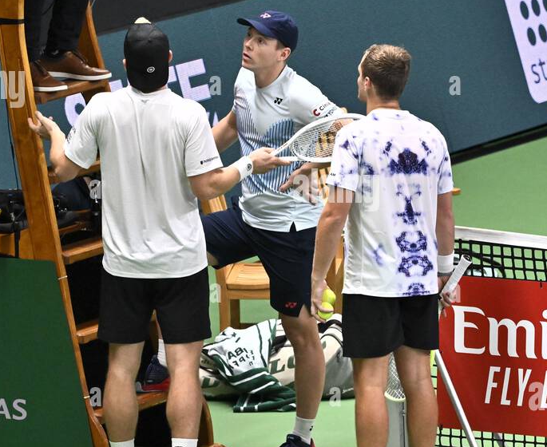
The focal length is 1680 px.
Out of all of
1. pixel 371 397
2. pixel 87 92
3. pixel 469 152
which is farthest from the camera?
pixel 469 152

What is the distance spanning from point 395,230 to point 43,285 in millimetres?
1649

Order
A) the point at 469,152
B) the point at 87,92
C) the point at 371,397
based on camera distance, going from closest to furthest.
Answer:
the point at 371,397 < the point at 87,92 < the point at 469,152

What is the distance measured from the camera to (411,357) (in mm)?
6834

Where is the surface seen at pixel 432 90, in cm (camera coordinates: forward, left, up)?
(1325, -125, 105)

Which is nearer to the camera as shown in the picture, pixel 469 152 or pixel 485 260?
pixel 485 260

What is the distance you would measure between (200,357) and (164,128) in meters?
1.27

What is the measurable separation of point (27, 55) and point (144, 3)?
4.21 meters

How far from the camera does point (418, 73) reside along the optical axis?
13181mm

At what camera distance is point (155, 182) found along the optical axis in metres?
7.08

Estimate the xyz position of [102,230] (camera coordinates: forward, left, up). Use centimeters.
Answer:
(730, 74, -3)

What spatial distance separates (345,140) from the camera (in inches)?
266

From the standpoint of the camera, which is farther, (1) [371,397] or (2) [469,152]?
(2) [469,152]

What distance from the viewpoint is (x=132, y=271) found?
7.11 m

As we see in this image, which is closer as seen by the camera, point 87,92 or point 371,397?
point 371,397

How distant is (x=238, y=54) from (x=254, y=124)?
4.43 metres

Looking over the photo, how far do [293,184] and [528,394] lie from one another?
4.49 ft

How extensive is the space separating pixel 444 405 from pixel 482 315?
1.43ft

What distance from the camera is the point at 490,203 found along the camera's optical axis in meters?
12.1

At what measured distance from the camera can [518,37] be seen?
13.8 metres

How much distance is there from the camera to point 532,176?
12.8 meters

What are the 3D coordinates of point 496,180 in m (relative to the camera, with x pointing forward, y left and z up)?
(12.74, -1.69, 0.32)

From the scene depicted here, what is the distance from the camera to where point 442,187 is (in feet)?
22.5
